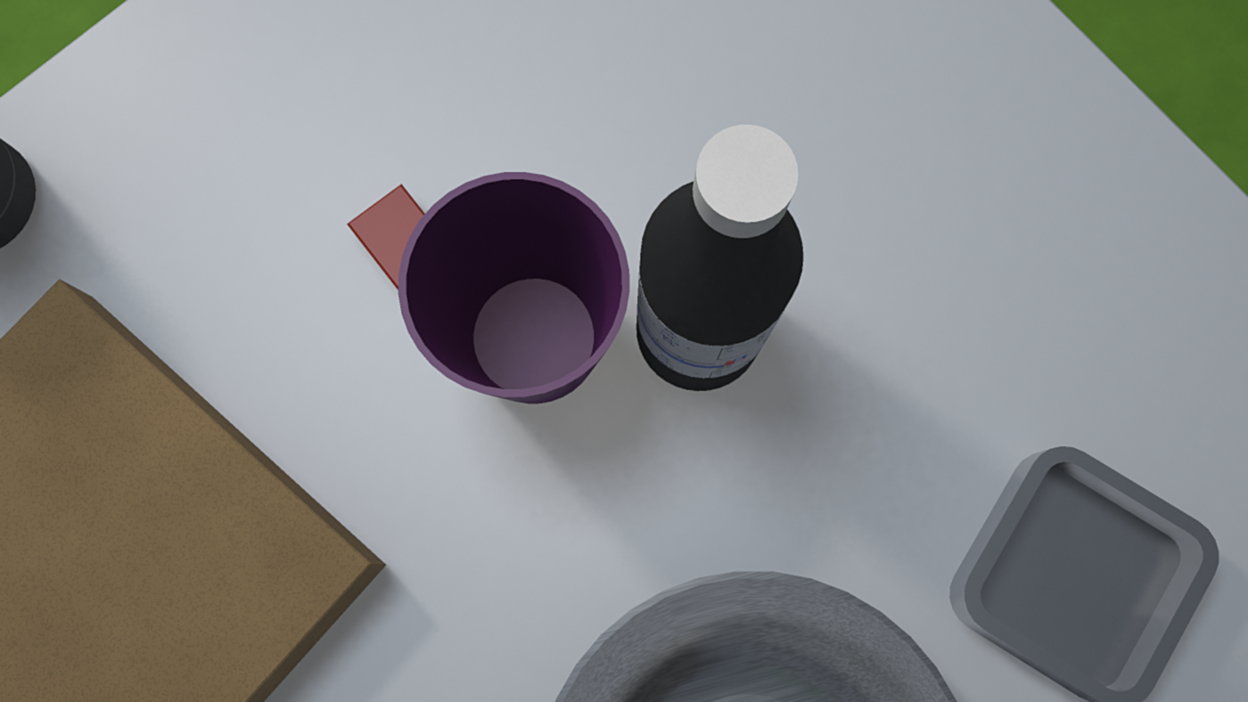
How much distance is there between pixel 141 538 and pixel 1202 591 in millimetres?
463

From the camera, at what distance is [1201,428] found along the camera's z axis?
58.5cm

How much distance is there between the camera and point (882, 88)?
2.019ft

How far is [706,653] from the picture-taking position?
0.557 meters

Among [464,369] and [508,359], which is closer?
[464,369]

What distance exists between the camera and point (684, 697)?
0.558m

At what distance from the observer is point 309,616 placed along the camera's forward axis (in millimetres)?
533

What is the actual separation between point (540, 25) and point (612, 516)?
245mm

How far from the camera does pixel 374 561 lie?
0.551 metres

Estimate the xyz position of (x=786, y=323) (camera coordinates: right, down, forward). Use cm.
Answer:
(7.7, -1.3, 59.4)

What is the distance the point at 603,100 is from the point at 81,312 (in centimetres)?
26.2

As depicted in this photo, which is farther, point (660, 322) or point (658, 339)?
point (658, 339)

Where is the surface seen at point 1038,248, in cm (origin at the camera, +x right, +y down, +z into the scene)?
(19.9, -4.9, 60.1)

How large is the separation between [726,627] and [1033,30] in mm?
331

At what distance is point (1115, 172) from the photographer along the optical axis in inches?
23.93

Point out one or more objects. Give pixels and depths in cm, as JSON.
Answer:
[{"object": "tray", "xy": [1085, 575], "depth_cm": 57.0}, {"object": "cup", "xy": [514, 286], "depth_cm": 59.3}]

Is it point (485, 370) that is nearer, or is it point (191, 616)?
point (191, 616)

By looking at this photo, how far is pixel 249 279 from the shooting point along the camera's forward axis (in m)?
0.597
